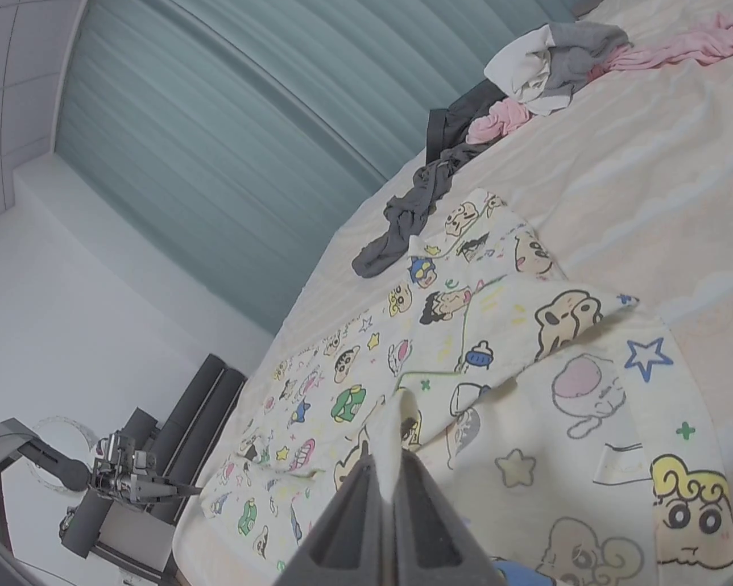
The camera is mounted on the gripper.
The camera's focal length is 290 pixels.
Estimate depth: the point at (599, 347). Answer in a sentence. In camera coordinates, the point at (599, 347) has a depth of 0.127 metres.
Estimate depth: the point at (388, 342). Answer in a sentence. In camera coordinates, the point at (388, 342) has a depth of 0.331 metres.
Estimate depth: the point at (219, 300). Answer in a sentence. In camera coordinates, the point at (219, 300) has a depth of 2.321 metres.
Estimate depth: the point at (281, 456). Answer in a sentence. In camera coordinates, the point at (281, 456) has a depth of 0.336 metres.
Estimate depth: the point at (218, 199). Answer in a sentence. In camera coordinates, the point at (218, 199) has a depth of 1.820 metres.
